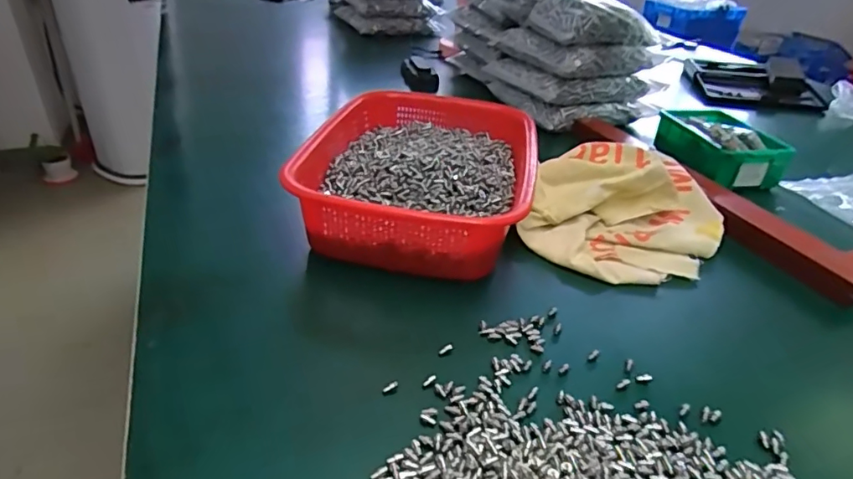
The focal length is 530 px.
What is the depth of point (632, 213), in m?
0.487
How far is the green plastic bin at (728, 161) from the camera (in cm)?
67.0
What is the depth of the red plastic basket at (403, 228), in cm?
53.1
